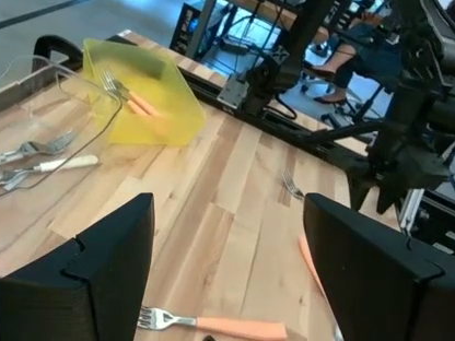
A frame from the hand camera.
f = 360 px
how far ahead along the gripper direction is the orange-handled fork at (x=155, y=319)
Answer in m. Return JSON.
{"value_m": 0.200}
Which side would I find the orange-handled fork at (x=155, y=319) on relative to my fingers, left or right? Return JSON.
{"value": "left"}
